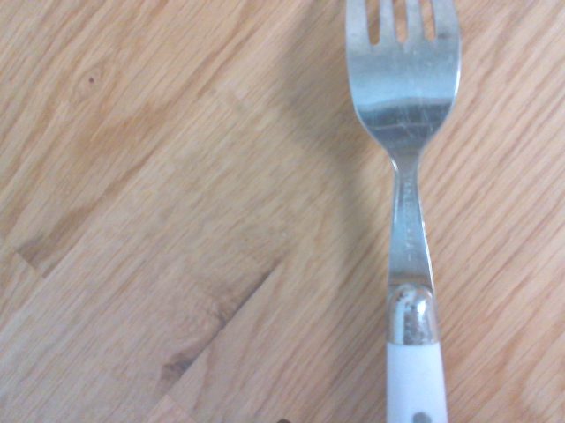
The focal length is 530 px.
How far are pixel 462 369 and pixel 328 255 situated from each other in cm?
4.8

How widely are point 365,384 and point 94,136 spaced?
0.350 feet

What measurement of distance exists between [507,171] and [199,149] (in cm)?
8.7

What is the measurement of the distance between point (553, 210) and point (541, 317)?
0.029 meters

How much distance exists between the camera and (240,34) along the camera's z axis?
0.517 feet

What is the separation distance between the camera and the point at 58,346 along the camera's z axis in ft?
0.524

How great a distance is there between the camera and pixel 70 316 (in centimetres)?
16.0

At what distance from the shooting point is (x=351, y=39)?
144 millimetres

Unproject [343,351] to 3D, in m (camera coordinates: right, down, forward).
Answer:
(0.017, 0.041, 0.152)

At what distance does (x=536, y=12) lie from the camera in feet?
0.490

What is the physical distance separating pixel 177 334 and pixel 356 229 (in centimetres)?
6.0

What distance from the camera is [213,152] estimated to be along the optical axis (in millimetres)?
157

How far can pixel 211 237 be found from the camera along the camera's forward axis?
156mm

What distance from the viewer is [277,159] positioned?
155mm

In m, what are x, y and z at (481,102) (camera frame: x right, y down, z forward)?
(0.055, -0.029, 0.150)

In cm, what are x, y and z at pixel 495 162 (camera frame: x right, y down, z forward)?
(5.9, -1.2, 14.9)

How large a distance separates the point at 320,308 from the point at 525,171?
68 millimetres

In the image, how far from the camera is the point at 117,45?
161 millimetres
